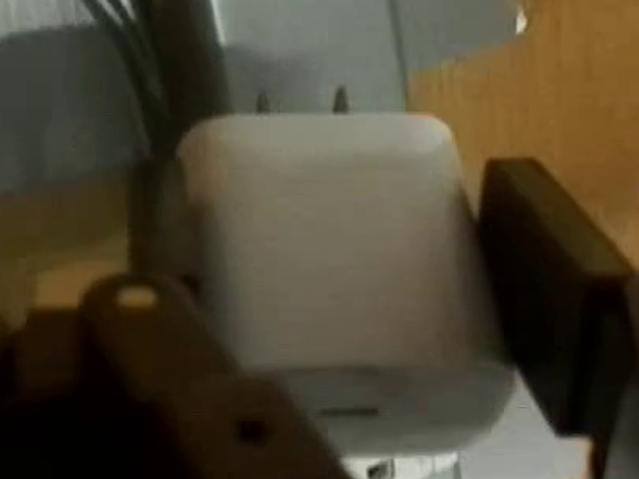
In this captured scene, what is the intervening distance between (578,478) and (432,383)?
0.20 metres

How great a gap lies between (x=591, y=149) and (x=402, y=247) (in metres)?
0.16

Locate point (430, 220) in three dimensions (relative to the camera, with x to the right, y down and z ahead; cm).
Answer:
(1.5, -0.3, 16.8)

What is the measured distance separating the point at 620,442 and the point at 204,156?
0.07 meters

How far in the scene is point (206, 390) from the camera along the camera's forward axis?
10.1cm

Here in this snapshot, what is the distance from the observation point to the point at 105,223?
24.6cm

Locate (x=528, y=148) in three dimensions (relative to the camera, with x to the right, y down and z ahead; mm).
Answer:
(51, -23, 297)

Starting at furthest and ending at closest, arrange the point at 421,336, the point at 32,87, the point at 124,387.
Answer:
the point at 32,87 > the point at 421,336 > the point at 124,387

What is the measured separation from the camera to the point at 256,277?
0.514 ft

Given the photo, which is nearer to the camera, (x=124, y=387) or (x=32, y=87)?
(x=124, y=387)

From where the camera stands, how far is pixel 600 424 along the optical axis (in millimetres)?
138

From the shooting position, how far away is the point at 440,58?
0.28 metres

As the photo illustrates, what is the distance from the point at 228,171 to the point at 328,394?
3.5 centimetres

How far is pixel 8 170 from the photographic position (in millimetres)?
231

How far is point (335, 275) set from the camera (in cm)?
16.0

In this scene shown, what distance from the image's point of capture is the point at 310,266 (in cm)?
15.9

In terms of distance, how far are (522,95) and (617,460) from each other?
0.579 feet

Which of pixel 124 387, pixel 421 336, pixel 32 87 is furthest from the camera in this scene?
pixel 32 87

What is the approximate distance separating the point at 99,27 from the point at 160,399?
144mm

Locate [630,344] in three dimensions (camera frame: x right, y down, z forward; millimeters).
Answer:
(31, 11, 124)

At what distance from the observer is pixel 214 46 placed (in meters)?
0.21

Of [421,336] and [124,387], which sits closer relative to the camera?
[124,387]
